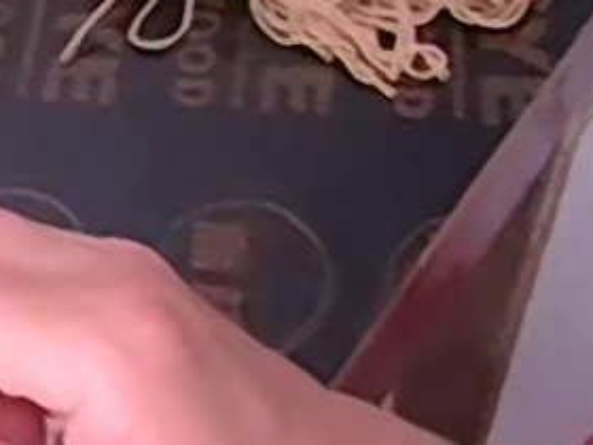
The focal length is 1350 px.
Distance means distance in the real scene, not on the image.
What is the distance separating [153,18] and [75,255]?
26.9 centimetres

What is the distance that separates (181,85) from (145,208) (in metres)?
0.056

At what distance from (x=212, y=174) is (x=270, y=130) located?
0.091 feet

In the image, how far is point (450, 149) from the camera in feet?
1.630

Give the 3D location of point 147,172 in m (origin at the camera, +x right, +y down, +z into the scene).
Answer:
(-0.054, -0.018, 0.488)

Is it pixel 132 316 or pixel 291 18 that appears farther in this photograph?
pixel 291 18

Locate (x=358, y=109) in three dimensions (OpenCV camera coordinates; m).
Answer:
(0.024, -0.043, 0.508)

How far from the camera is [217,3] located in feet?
1.732

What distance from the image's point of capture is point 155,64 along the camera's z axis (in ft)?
1.687

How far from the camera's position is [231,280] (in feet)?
1.532

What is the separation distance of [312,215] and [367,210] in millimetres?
20

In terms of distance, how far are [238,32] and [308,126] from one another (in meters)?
0.057

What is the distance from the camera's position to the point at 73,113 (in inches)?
19.74

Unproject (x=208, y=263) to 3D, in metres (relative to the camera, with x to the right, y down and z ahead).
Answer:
(-0.031, 0.014, 0.472)

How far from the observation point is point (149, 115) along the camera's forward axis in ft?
1.642

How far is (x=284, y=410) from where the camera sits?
28.2 cm

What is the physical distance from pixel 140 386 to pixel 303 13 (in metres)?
0.285

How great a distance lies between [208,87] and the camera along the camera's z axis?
0.508m

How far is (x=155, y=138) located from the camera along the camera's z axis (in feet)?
1.626

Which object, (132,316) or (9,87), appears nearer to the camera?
(132,316)
